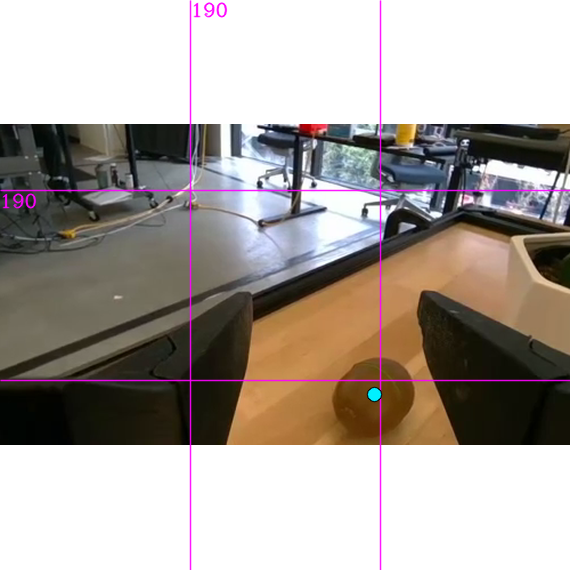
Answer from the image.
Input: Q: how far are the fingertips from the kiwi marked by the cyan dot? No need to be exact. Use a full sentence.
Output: The kiwi marked by the cyan dot sits 0.18 m from the gripper's fingertips.
